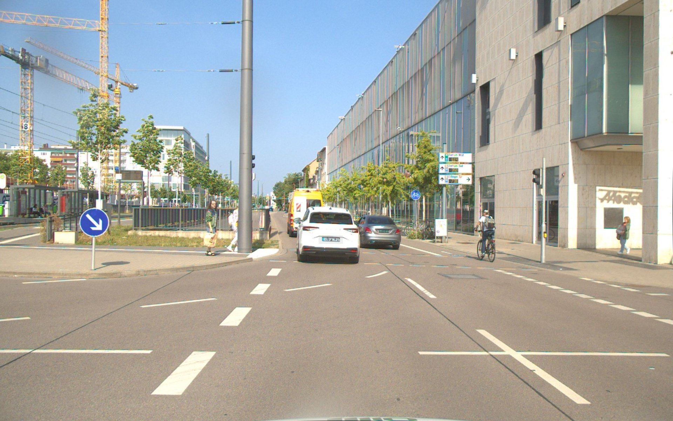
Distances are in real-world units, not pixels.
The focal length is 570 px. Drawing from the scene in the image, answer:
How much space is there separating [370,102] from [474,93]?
40.5m

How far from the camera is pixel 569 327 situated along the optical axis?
8.05 m

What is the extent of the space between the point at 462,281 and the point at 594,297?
307 cm

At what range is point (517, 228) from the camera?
30339 millimetres

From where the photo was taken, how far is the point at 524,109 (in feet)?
96.9

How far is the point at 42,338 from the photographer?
691cm

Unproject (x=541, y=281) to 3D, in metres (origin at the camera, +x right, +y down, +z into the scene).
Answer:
(5.05, 1.78, 14.30)

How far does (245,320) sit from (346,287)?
415 cm

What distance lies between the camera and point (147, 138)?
3388 centimetres

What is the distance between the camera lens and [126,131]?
955 inches

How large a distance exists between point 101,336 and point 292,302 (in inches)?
141

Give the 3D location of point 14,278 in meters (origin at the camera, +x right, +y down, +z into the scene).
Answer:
(-6.87, 1.42, 11.86)

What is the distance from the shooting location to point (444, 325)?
8.12 metres

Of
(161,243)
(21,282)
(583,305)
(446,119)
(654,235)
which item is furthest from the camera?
(446,119)

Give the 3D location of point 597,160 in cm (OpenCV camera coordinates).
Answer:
(1144, -198, 2531)

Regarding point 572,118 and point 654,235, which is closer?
point 654,235

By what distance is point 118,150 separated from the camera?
24.3 meters

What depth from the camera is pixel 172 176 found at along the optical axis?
4383cm

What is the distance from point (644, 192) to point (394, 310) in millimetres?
14780

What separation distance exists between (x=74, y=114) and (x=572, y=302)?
68.9ft

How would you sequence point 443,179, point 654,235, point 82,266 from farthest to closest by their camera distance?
point 443,179 > point 654,235 > point 82,266

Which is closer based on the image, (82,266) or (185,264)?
(82,266)
